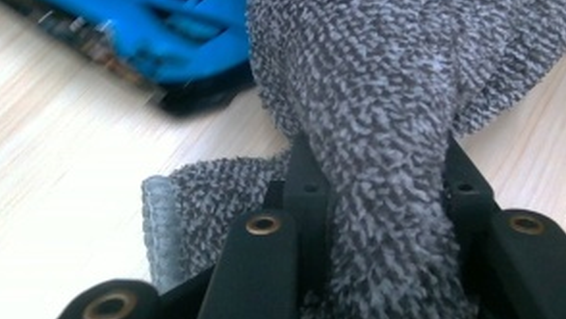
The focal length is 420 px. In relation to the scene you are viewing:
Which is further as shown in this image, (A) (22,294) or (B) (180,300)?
(A) (22,294)

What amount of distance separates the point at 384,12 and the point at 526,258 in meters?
0.051

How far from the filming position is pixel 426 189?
6.8 cm

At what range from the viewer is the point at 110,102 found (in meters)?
0.125

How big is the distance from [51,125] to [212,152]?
44mm

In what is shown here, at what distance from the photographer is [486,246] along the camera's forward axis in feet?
0.221

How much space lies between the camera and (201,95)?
4.81 inches

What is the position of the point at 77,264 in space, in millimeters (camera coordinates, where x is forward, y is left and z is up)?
(113, 51, -26)

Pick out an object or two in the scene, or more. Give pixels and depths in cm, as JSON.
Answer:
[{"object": "grey towelling cloth", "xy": [403, 47], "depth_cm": 7.7}]

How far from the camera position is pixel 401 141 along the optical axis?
0.232ft

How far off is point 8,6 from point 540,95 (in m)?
0.178

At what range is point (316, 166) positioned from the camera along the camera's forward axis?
80mm

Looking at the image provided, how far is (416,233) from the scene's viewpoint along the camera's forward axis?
66 mm

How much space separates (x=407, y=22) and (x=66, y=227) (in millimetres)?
98

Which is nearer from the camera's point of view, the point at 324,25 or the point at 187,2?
the point at 324,25

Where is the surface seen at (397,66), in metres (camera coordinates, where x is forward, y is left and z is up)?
(0.076, -0.022, 0.017)

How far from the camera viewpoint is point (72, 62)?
5.00 inches
